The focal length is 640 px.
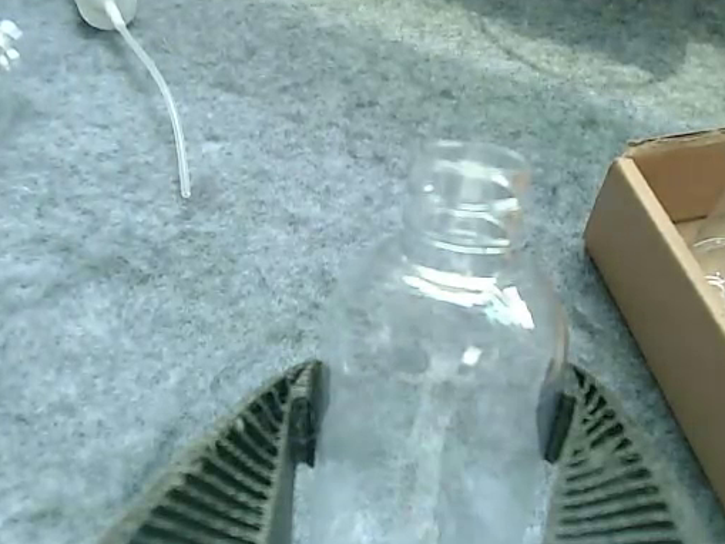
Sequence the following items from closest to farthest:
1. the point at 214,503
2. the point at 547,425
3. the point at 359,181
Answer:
1. the point at 214,503
2. the point at 547,425
3. the point at 359,181

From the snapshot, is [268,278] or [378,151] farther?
[378,151]

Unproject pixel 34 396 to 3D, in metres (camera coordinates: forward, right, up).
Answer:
(0.186, -0.090, -0.034)

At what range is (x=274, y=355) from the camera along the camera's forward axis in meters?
0.194

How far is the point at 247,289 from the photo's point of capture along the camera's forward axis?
206mm

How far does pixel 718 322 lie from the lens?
0.506 feet

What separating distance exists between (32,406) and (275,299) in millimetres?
71

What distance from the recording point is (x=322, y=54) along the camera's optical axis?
27.3 cm

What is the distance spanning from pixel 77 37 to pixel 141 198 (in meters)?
0.096

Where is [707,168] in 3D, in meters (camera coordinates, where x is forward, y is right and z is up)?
(0.202, 0.113, 0.034)

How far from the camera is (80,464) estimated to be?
0.176 meters

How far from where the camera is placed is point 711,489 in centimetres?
17.2

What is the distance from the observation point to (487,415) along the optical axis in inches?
4.73

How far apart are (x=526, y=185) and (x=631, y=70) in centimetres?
9.0

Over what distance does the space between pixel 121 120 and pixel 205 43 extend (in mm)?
54

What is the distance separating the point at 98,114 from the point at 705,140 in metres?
0.214

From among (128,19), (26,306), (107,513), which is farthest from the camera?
(128,19)

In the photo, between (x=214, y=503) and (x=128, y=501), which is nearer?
(x=214, y=503)

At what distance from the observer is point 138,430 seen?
0.181 m

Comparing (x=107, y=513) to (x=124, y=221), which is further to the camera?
(x=124, y=221)

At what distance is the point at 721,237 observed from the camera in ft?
0.711

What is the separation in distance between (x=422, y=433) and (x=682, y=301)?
89 millimetres

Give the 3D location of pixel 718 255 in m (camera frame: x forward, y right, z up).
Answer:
(0.213, 0.122, 0.006)
